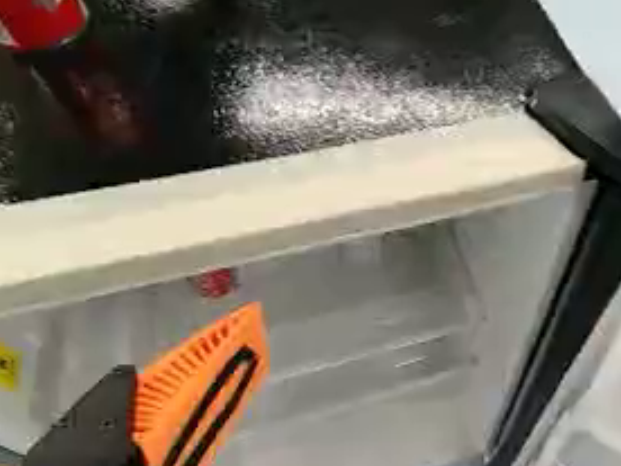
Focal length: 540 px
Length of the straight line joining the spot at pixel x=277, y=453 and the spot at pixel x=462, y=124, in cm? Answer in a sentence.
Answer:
Measured in 3D, the distance from the spot at pixel x=277, y=453 to the spot at pixel x=462, y=124 is 69.0 centimeters.
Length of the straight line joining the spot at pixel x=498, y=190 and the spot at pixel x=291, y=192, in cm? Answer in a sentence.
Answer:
Measured in 3D, the distance from the spot at pixel x=498, y=190 to the spot at pixel x=291, y=192 is 11.8 centimeters.
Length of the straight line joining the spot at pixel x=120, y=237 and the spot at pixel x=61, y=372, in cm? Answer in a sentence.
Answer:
Measured in 3D, the distance from the spot at pixel x=120, y=237 to the spot at pixel x=61, y=372 is 26.0 centimeters.
